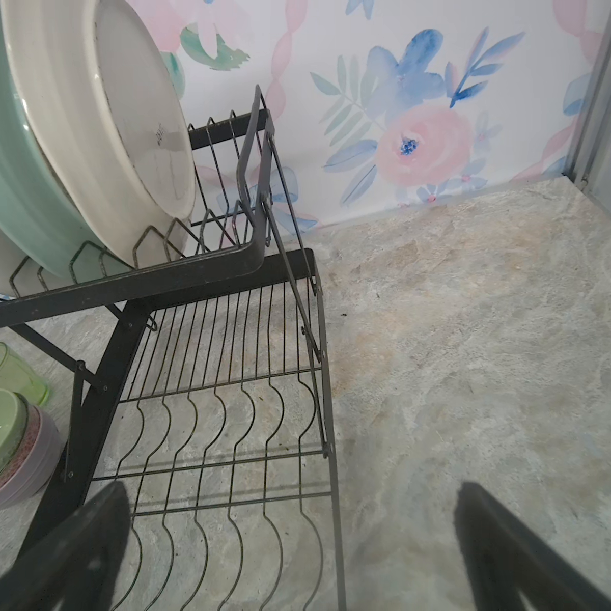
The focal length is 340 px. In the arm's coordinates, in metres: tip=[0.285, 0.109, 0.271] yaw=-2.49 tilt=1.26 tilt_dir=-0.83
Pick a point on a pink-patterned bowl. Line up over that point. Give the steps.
Pink-patterned bowl: at (24, 449)
Where the gripper would land: (377, 605)
Offset right in the picture: about -0.350 m
Offset up in the picture: about 0.130 m
Picture right, in the arm's axes = (cos(yaw), sin(yaw)) = (cos(-2.49), sin(-2.49)) = (-0.795, -0.606)
Picture up, in the arm's axes = (-sin(yaw), cos(yaw)) = (0.606, -0.795)
Move = offset right * picture right + offset up * picture up = -0.350 * (-0.795, -0.606) + 0.130 * (0.606, -0.795) = (0.357, 0.109) m
Target = tip + move = (0.285, 0.109) + (0.357, 0.109) = (0.642, 0.218) m
Distance to move = sqrt(0.357^2 + 0.109^2) = 0.373 m
Lined up to begin with (within 0.02 m)? 0.373 >= 0.02, so no
